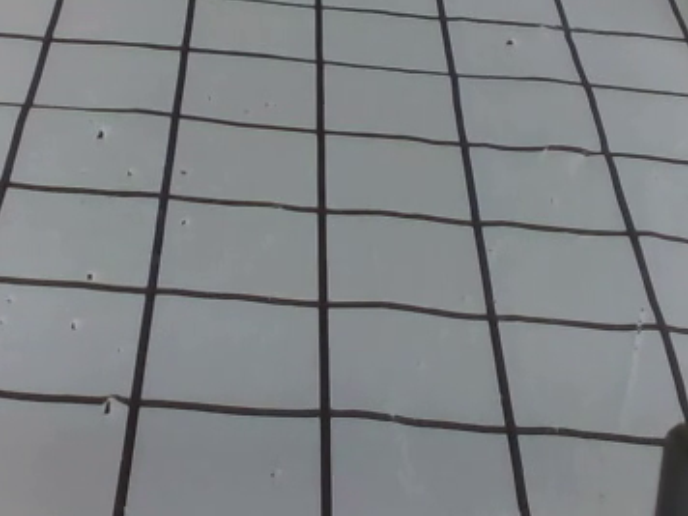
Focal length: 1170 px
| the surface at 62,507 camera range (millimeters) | 338 |
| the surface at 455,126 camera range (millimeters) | 492 |
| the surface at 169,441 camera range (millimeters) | 358 |
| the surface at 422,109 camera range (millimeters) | 496 |
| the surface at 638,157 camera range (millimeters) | 496 |
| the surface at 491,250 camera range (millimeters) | 441 |
